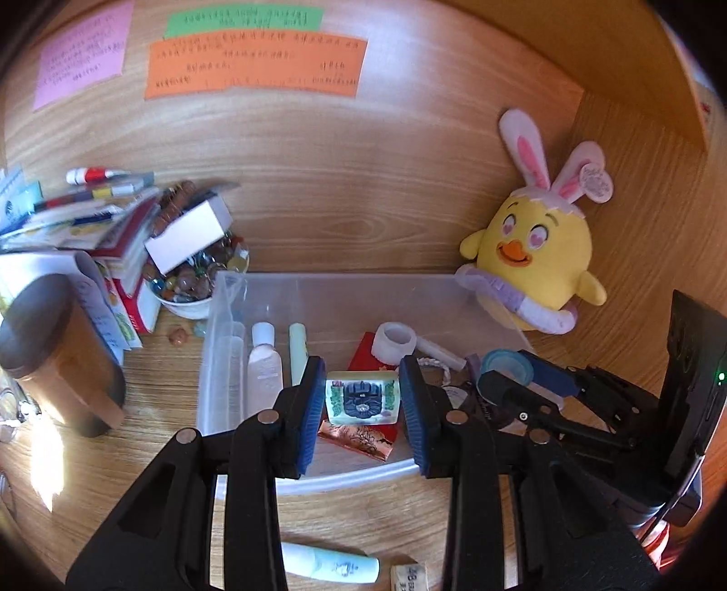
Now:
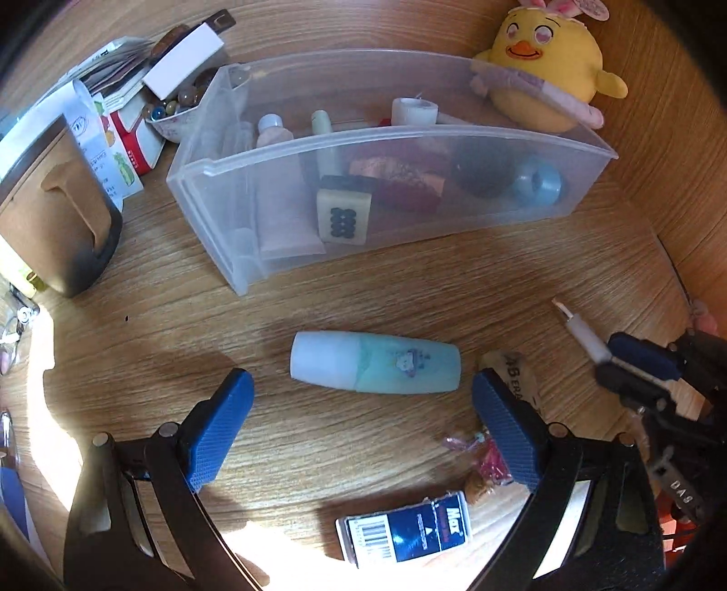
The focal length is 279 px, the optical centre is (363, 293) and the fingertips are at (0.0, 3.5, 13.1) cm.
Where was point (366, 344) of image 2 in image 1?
[318, 556]
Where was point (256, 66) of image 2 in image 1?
[252, 278]
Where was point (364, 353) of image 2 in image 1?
[317, 562]
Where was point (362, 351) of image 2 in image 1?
[316, 561]
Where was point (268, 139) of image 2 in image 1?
[260, 359]
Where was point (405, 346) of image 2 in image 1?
[343, 560]
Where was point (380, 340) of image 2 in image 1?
[327, 554]
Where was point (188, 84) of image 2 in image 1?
[188, 268]
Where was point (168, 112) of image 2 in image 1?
[168, 290]
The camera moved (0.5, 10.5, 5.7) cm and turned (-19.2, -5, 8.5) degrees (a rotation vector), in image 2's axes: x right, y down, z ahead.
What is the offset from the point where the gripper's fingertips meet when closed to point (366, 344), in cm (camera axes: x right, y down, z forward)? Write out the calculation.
In image 1: (318, 556)
Lens distortion: too large to triangulate
Depth by eye ≈ 11.3 cm
Right of the camera = (x - centre x) · depth / focal length = (366 - 363) · 11.3 / 279 = 0.1 cm
Down from the camera = (y - centre y) · depth / focal length = (344 - 293) · 11.3 / 279 = 2.1 cm
From the fingertips = (right, down, depth) - fingertips = (0.1, 2.1, 11.3) - (0.0, 3.5, 13.1) = (0.1, -1.4, -1.8) cm
Would closing now pinch that exact spot? no
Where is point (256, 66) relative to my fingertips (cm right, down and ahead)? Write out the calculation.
In image 1: (252, 278)
Lens distortion: too large to triangulate
Depth by eye ≈ 14.8 cm
Right of the camera ≈ -8.2 cm
Down from the camera ≈ -17.4 cm
From the fingertips = (right, down, depth) - fingertips = (-8.2, -17.4, 14.8) - (0.0, 3.5, 13.1) = (-8.2, -20.9, 1.7) cm
Would closing now pinch that exact spot? no
